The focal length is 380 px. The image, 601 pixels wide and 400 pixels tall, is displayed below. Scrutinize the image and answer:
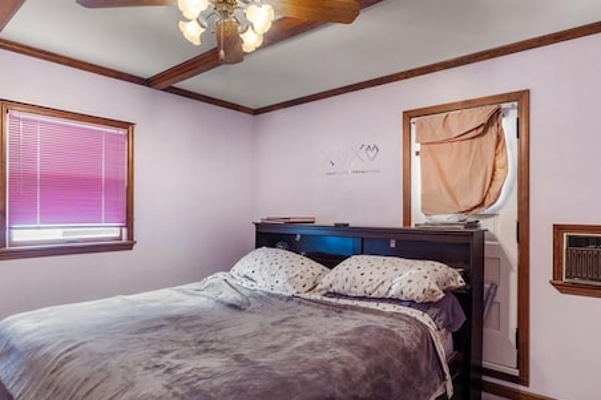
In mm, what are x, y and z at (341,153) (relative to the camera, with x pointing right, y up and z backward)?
(385, 442, -3680)

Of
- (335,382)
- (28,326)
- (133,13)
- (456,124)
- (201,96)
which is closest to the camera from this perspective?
(335,382)

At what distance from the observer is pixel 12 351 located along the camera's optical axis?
68.4 inches

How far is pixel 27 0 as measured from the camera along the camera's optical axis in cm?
215

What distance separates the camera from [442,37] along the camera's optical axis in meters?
2.60

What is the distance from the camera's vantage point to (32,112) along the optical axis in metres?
2.78

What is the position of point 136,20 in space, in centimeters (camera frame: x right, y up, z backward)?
(-101, 110, -237)

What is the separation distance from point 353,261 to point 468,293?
2.55 feet

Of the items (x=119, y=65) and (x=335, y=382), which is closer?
(x=335, y=382)

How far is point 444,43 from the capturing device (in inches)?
106

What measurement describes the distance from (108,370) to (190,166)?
2.61 metres

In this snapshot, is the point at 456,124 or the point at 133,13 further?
the point at 456,124

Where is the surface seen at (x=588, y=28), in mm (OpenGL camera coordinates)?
(1802, 1073, -2440)

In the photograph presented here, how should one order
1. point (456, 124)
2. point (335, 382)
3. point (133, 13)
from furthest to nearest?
point (456, 124) > point (133, 13) > point (335, 382)

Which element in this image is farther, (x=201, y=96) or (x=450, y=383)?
(x=201, y=96)

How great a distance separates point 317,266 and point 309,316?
865 millimetres

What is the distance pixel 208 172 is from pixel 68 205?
1.33 m

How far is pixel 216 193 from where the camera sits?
4.02 m

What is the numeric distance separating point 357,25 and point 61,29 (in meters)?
1.90

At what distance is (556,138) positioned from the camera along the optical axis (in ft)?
8.43

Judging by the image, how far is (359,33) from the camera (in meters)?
2.55

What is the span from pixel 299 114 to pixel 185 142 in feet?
3.93

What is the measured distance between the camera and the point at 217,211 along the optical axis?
4023mm
